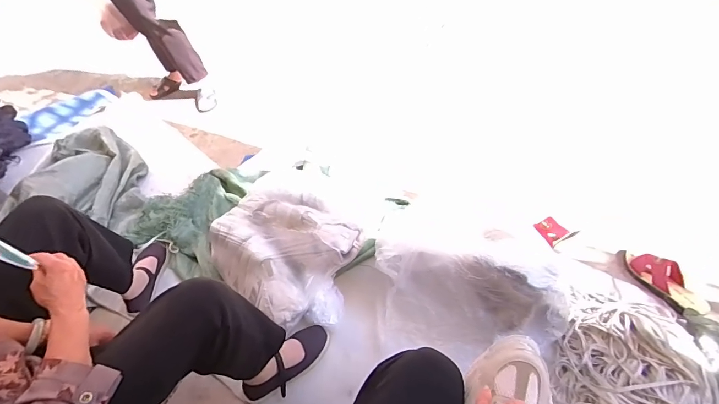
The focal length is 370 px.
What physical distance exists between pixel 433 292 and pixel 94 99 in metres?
1.875

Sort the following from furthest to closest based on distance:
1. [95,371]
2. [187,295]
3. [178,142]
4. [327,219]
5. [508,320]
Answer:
[178,142], [327,219], [508,320], [187,295], [95,371]

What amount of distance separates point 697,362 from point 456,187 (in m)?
0.818

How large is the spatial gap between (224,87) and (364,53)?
2.272ft

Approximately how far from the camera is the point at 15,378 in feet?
1.741

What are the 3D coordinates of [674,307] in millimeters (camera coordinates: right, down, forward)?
(907, 303, 1065)

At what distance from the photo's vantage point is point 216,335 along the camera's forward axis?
0.581 metres

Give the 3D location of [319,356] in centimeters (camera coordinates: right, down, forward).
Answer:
(-10.5, 40.8, 97.5)

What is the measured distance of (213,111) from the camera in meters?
1.749

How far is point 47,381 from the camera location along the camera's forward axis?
473 millimetres

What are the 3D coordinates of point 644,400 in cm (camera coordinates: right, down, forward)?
(61.7, 43.0, 80.2)

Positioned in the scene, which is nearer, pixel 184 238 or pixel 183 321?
pixel 183 321

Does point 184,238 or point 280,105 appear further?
point 280,105

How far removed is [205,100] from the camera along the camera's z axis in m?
1.775

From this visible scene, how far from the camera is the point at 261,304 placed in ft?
3.022

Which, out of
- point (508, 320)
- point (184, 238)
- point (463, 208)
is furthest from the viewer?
point (463, 208)

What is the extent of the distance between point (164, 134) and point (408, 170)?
3.589 ft

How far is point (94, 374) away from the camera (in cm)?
49.1

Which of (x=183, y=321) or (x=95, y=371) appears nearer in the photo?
(x=95, y=371)

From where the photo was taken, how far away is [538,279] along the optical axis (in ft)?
2.719

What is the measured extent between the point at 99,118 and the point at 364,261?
142.5cm

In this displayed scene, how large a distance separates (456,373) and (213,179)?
3.682 ft

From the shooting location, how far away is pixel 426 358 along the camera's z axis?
52.8cm
